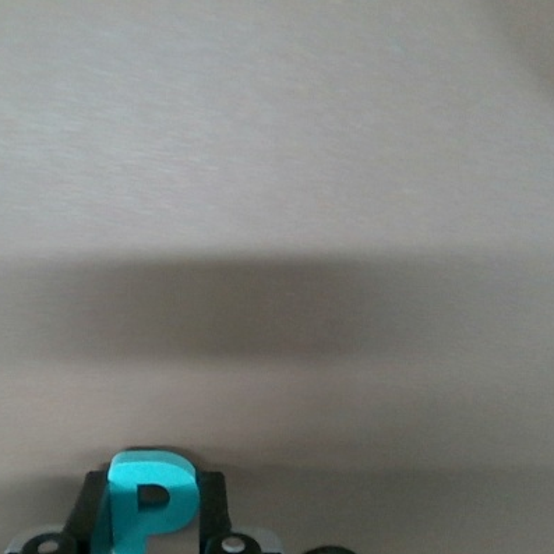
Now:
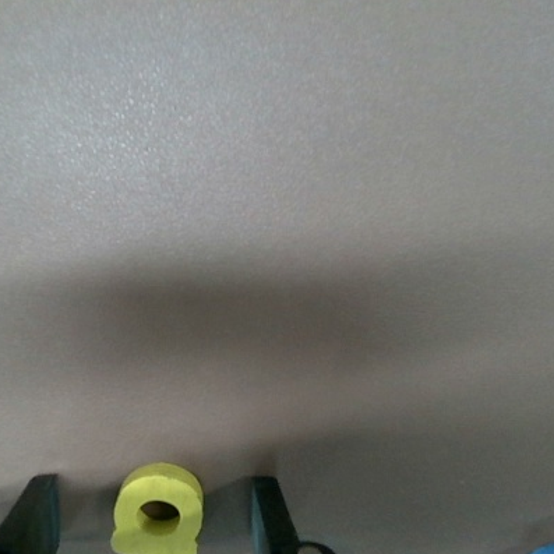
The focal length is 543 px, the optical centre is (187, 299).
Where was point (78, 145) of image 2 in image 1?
[5, 438]
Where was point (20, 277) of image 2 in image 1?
out of view
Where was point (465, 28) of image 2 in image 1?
[340, 411]
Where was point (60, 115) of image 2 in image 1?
out of view
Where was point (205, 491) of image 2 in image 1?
out of view
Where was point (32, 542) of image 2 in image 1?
on the gripper
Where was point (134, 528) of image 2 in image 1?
out of view
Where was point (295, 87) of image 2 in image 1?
[191, 429]
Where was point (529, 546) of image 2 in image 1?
out of view
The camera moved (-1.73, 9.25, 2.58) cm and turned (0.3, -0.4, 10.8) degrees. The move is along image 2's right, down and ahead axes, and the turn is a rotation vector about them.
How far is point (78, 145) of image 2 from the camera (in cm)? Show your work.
In image 1: (5, 438)
Lens distortion: small
Corrected for the turn = (5, 438) rotated by (-0.3, 0.4, -10.8) degrees = (38, 472)
Disparity in y = 472 − 145 = 327 px
Pixels from centre = 472 − 299 = 173 px
Depth = (focal length × move down − pixels from centre × move ahead) ÷ disparity = (543 × 9.25 − 173 × 2.58) ÷ 327 = (5022.75 − 446.34) ÷ 327 = 4576.41 ÷ 327 = 14.0 cm
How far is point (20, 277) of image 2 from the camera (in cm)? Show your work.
In image 1: out of view, so can't triangulate
Estimated depth ≈ 14.4 cm
